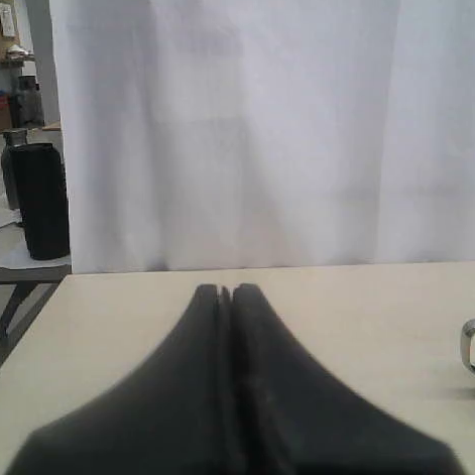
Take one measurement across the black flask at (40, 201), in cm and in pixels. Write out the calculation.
Real size ~ 18.7 cm
Edges: (33, 143), (47, 259)
Size in pixels = sqrt((47 - 33)**2 + (259 - 143)**2) = 117 px
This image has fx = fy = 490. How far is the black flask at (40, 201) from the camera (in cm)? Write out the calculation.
Distance from the camera = focal length * real size / size in pixels = 490 * 18.7 / 117 = 78.3 cm
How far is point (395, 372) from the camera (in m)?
0.479
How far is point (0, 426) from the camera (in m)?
0.434
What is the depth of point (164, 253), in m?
0.721
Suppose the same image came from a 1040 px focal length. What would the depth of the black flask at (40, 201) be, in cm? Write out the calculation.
Distance from the camera = focal length * real size / size in pixels = 1040 * 18.7 / 117 = 166.2 cm
